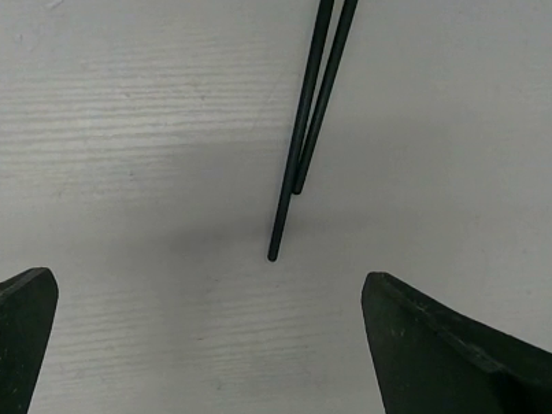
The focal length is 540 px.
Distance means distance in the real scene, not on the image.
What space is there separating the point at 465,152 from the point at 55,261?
199 mm

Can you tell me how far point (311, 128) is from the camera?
0.817ft

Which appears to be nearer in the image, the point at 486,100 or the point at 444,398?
the point at 444,398

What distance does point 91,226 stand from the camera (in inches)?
9.48

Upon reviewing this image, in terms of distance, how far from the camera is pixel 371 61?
9.88 inches

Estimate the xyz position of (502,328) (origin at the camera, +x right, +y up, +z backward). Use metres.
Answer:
(0.112, -0.060, -0.273)

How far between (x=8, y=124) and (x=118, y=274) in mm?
84

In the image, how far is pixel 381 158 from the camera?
0.841 ft

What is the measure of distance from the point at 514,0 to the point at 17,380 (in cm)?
25.8

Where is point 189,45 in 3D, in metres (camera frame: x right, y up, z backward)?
(-0.039, 0.072, -0.239)

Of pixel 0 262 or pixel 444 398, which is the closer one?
pixel 444 398

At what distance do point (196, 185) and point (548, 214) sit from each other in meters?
0.171

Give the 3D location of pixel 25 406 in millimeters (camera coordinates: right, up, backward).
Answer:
(-61, -48, -123)

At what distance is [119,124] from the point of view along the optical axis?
0.781ft

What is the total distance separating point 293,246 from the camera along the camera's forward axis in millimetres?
255

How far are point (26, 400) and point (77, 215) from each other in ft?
0.416

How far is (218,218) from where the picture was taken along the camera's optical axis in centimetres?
24.8

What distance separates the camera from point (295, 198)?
25.3 centimetres

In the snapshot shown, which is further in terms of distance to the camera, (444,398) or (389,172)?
(389,172)

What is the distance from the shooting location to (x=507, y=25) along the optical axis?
10.16 inches

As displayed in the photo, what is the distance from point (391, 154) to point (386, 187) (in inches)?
0.61

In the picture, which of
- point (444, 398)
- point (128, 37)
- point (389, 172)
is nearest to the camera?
point (444, 398)

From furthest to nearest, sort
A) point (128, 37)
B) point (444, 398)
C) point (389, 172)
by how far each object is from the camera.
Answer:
point (389, 172) > point (128, 37) > point (444, 398)
